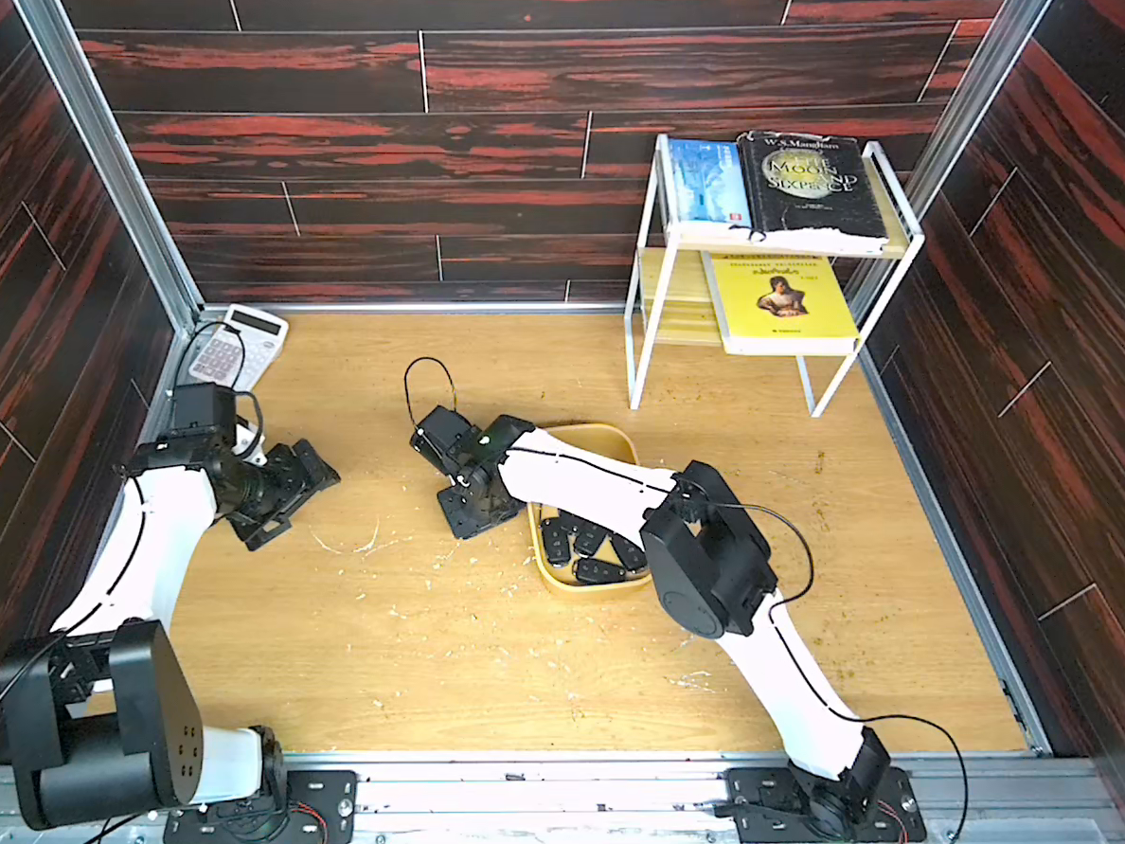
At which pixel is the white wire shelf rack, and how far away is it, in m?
(785, 249), 0.834 m
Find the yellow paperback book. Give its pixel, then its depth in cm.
(764, 303), 97.2 cm
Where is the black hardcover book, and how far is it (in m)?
(792, 181), 0.890 m
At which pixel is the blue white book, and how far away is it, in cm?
(707, 188), 89.1 cm
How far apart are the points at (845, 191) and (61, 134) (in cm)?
102.1
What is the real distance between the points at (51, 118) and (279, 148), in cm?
28.3
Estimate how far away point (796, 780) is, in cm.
68.1
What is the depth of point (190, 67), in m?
0.905
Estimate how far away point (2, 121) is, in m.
0.796
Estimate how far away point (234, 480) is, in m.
0.661
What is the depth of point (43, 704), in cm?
41.8
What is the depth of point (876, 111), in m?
0.964
